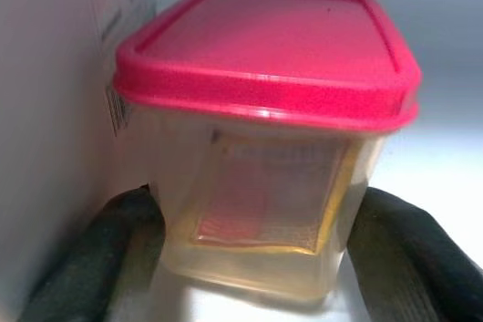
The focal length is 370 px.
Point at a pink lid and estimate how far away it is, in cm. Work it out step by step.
Location: (313, 57)
Opposite edges: (128, 38), (417, 67)
Size in pixels = √((417 − 128)² + (67 − 38)²) = 290 px
Physical size ≈ 6.0 cm
Depth = focal length × physical size ÷ size in pixels = 370 × 6.0 ÷ 290 = 7.7 cm
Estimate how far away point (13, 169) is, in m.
0.061
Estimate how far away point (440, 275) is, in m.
0.061
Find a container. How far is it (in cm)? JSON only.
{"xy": [267, 94], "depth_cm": 6.5}
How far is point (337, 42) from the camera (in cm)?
8.5
